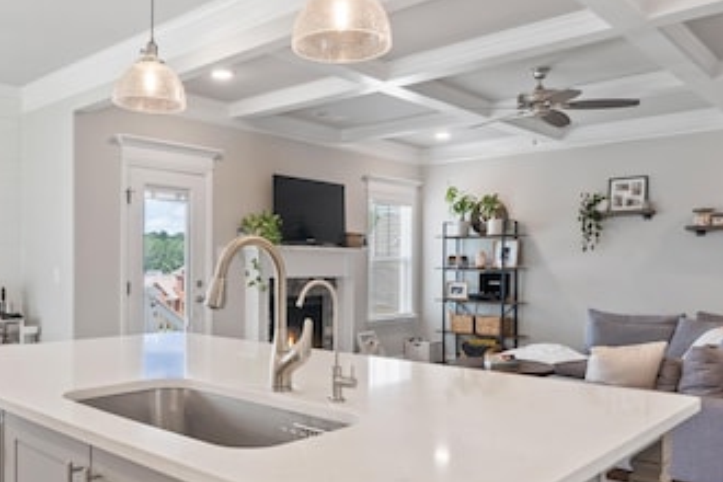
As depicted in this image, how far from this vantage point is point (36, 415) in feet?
4.76

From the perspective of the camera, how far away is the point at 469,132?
7319 millimetres

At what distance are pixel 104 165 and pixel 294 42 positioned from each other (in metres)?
3.34

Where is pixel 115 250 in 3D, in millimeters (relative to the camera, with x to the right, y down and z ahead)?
(-1937, 78, 4996)

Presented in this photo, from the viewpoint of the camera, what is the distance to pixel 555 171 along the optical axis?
7.41 m

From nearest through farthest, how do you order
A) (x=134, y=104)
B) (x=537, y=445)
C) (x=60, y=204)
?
(x=537, y=445) → (x=134, y=104) → (x=60, y=204)

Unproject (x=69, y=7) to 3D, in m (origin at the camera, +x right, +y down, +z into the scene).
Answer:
(-1.68, -1.34, 3.68)

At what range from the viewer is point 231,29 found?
144 inches

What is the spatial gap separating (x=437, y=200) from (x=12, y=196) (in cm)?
493

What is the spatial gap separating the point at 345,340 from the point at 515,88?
9.81ft

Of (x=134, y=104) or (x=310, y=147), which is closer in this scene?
(x=134, y=104)

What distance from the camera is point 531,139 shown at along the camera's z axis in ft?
24.0

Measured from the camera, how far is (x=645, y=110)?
257 inches

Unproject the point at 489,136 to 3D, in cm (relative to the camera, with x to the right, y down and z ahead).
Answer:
(133, -111, 751)

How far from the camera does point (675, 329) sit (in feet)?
20.0

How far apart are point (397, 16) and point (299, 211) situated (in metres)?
2.90

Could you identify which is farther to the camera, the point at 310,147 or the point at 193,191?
the point at 310,147

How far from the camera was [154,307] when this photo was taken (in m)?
5.37

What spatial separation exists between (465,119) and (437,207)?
7.35 feet

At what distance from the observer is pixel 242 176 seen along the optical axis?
6.08 meters

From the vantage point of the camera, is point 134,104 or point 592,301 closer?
point 134,104

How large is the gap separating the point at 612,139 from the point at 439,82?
101 inches

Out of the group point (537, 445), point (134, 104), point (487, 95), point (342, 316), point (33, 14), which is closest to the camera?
point (537, 445)
